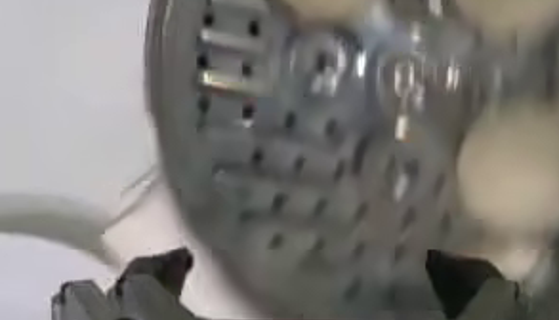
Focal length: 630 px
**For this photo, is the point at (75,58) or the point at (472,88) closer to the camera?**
The point at (472,88).

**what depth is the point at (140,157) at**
Around 48.1 cm.

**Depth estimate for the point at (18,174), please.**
Around 46.7 cm.

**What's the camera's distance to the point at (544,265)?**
Around 36.3 cm.

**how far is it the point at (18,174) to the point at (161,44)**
Around 25.5 cm.

